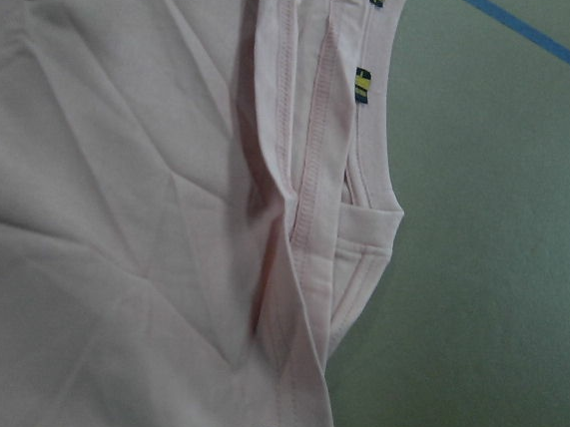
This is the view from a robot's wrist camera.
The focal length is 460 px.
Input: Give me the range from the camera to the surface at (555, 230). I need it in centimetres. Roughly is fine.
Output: 26 cm
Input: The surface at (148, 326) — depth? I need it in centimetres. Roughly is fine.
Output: 17 cm
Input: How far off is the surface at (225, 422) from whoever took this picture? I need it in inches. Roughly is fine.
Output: 7 in
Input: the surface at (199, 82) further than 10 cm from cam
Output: Yep
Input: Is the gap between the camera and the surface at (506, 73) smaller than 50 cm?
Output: Yep
